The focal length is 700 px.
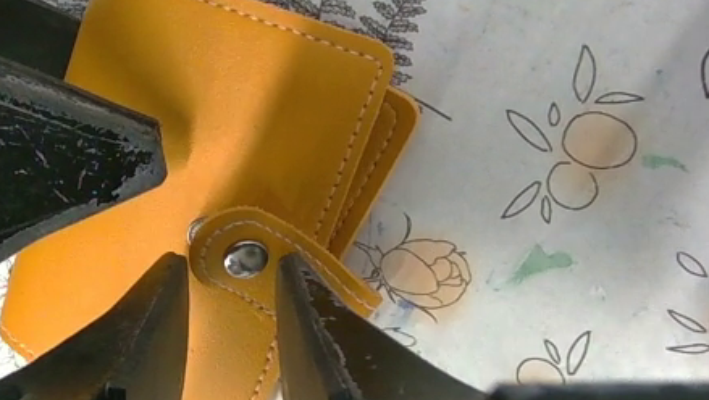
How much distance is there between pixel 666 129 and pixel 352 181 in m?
0.059

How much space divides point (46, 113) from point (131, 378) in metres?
0.063

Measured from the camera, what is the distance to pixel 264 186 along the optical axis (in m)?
0.146

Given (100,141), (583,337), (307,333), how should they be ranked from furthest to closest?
(583,337) → (100,141) → (307,333)

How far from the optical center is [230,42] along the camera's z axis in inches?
5.50

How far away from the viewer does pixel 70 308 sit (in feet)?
0.539

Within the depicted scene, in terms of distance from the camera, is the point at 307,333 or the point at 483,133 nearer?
the point at 307,333

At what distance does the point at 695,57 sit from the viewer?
13.5 cm

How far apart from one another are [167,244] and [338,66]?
0.179ft

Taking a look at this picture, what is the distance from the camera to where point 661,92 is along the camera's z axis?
0.138m

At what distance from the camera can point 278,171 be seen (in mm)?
145

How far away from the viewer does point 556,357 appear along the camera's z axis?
0.503 ft

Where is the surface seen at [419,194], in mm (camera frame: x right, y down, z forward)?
(13, -1, 154)

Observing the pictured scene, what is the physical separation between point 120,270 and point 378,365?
9.1cm

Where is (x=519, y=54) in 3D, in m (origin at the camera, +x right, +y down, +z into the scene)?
(0.031, -0.029, 0.143)

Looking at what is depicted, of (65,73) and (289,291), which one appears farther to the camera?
(65,73)

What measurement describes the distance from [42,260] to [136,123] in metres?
0.054

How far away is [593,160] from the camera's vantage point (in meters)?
0.144

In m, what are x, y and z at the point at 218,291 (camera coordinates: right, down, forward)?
(-0.030, 0.020, 0.154)

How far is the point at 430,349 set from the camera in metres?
0.161

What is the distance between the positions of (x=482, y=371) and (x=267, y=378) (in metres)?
0.047

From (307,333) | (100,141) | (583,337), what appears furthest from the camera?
(583,337)

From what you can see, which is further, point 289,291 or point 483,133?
point 483,133
